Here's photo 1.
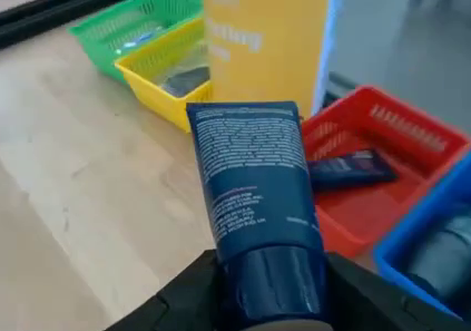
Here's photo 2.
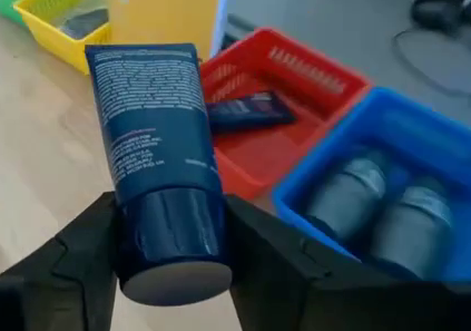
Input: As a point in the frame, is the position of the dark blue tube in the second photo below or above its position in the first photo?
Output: above
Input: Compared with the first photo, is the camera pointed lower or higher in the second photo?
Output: lower
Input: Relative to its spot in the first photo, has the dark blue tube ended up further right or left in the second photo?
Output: left
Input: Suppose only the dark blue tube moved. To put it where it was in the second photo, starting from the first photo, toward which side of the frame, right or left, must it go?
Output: left
